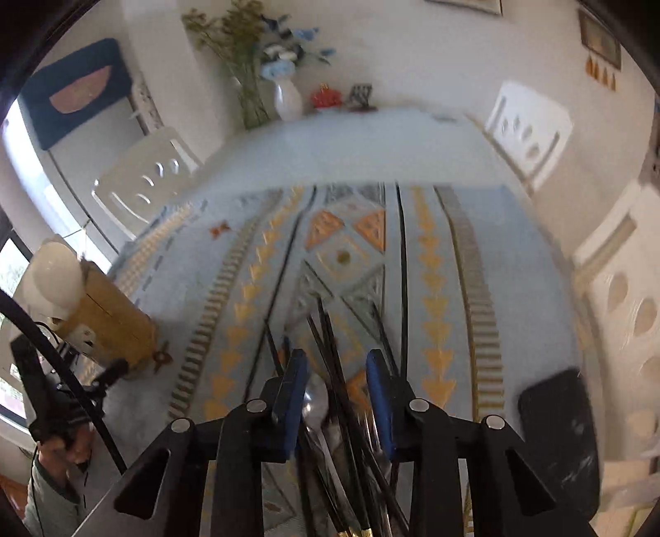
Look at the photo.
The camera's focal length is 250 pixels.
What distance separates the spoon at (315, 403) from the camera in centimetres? 19.2 centimetres.
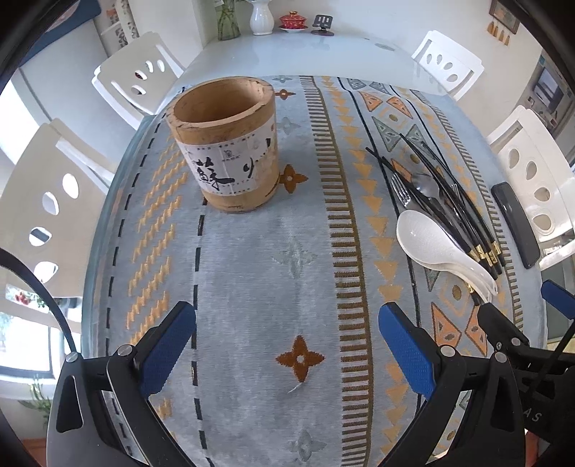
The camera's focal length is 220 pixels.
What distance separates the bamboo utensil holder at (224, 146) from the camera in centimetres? 16.9 centimetres.
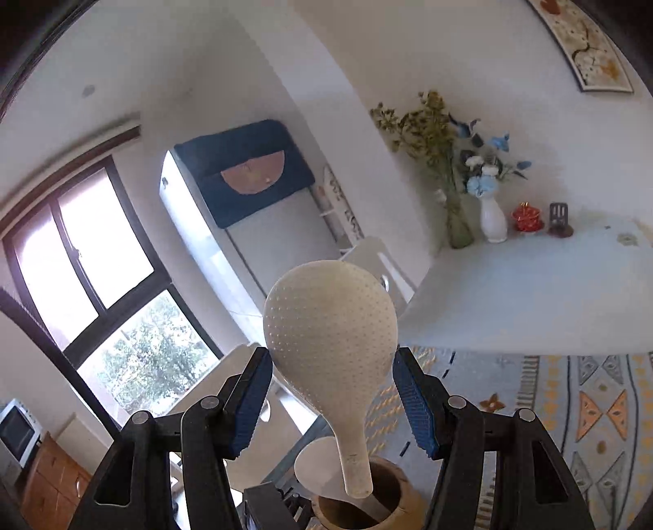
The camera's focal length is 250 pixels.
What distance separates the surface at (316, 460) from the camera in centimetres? 18.6 centimetres.
